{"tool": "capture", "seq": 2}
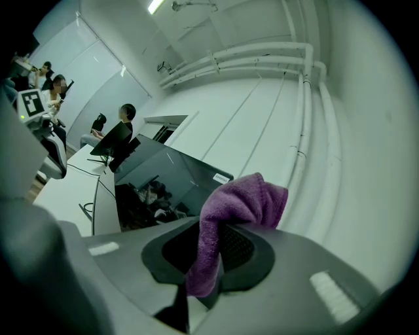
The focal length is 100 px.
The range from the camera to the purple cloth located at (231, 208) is 0.085 m.
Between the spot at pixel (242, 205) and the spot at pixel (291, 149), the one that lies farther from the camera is the spot at pixel (291, 149).
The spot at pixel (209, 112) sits 1.023 m from the camera.
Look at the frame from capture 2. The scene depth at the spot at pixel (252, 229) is 0.067 m.
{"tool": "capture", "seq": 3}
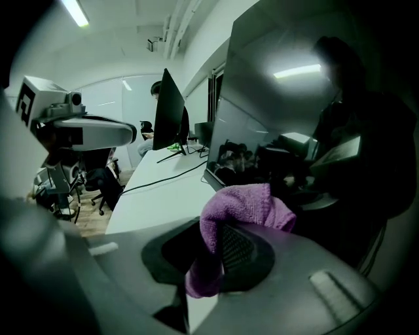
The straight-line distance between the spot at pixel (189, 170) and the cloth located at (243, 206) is 0.452 m.
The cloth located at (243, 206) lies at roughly 0.083 m from the camera.
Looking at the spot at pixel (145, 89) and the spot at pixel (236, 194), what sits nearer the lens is the spot at pixel (236, 194).
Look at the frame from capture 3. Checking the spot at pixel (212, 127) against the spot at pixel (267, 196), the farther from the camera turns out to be the spot at pixel (212, 127).
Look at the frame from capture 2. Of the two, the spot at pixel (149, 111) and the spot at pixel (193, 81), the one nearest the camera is the spot at pixel (193, 81).
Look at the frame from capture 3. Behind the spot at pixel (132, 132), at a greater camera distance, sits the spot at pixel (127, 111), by 1.714 m.
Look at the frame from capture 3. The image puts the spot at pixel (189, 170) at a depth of 0.515 m.
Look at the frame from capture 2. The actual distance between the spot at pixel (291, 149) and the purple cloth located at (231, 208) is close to 0.495 m.
